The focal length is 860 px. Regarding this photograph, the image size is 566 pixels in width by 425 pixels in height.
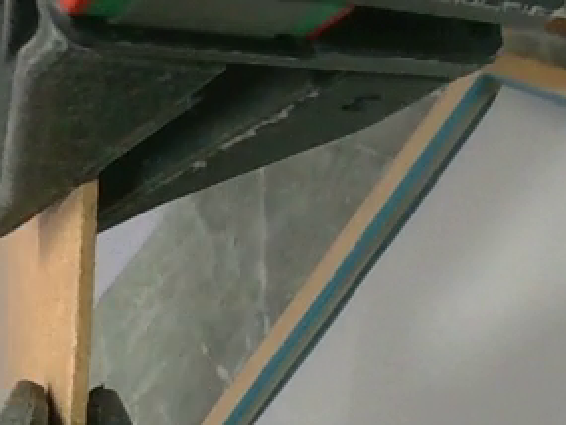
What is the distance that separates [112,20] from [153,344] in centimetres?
54.0

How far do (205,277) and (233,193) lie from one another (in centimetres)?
6.6

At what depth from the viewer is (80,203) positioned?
0.130 metres

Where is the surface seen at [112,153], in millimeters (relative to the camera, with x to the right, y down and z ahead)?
(-25, -8, 122)

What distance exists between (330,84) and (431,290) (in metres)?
0.400

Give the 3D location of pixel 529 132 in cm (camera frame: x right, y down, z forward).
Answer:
(13.3, -4.3, 51.8)

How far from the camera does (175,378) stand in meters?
0.588

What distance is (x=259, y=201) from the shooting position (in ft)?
2.041

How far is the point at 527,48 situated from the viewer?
55.2 cm

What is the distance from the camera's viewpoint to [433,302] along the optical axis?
50.3 cm

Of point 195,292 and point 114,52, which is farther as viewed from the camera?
point 195,292

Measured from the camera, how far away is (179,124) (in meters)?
0.132

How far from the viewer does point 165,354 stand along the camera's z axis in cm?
60.2

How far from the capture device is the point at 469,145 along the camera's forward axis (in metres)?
0.537

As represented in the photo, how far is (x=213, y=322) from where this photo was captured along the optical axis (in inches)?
23.34

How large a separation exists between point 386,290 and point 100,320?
0.810 feet

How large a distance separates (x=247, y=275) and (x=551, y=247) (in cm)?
20.0

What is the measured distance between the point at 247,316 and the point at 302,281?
0.046 meters

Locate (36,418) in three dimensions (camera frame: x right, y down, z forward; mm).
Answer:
(-35, 29, 115)
